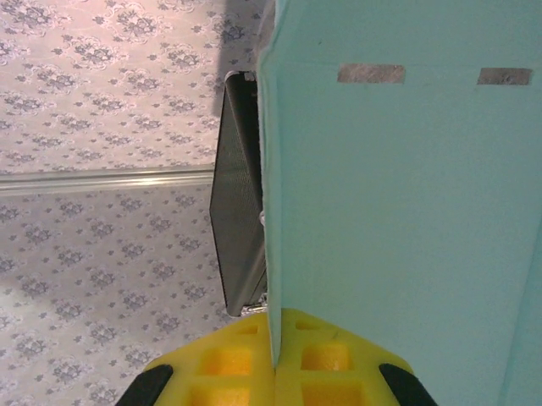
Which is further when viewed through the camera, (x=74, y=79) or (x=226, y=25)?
(x=74, y=79)

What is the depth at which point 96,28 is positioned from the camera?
1.486ft

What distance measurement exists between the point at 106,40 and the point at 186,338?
590mm

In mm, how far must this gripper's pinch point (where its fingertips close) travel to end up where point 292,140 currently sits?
66

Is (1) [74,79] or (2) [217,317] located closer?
(1) [74,79]

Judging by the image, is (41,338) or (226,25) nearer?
(226,25)

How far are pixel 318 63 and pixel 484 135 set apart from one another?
0.256ft

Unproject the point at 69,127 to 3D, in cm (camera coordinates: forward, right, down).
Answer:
(62.9, -39.0, -14.6)

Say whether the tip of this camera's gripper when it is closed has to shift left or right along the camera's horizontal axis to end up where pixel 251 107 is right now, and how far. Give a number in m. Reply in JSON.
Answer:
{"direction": "left", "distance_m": 0.022}

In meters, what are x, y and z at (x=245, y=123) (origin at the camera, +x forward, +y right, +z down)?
(0.334, -0.027, -0.080)

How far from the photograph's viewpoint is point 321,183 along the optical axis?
12.7cm

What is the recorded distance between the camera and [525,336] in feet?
0.566

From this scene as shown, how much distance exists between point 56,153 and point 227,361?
78.1 centimetres

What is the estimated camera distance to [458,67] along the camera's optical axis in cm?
12.9

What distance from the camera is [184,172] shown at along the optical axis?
0.853m

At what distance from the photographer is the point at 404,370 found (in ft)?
0.199

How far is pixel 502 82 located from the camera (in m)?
0.135

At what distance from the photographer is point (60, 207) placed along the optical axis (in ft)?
2.505

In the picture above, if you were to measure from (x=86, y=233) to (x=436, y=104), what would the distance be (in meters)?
0.804

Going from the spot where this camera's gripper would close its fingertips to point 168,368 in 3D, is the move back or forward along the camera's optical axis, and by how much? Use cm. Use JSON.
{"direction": "back", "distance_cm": 3.1}

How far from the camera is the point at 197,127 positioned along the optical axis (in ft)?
2.316

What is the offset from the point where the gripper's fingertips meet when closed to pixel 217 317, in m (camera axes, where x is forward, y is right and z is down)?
(0.659, -0.126, 0.225)

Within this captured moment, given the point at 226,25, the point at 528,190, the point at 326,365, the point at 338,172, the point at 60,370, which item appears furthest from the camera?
the point at 60,370

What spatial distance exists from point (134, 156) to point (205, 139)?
174 millimetres

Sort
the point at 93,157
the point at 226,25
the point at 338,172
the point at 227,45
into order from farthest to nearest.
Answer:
the point at 93,157 > the point at 227,45 > the point at 226,25 > the point at 338,172

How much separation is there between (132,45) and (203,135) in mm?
268

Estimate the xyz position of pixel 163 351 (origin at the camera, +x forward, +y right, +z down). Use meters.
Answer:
(0.699, -0.230, 0.315)
